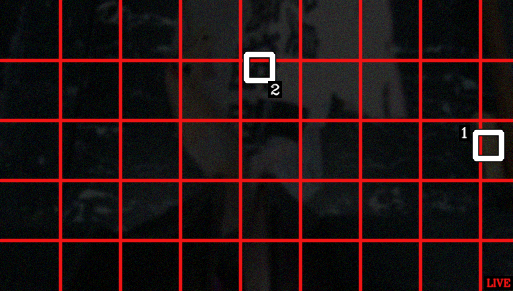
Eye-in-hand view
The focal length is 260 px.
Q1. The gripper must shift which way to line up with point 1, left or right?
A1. Relative to the end effector, point 1 falls on the right.

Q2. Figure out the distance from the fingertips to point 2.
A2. Point 2 sits 2.5 inches from the gripper's fingertips.

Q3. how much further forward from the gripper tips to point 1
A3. For the fingertips to be even with point 1, the arm must advance 4.3 inches.

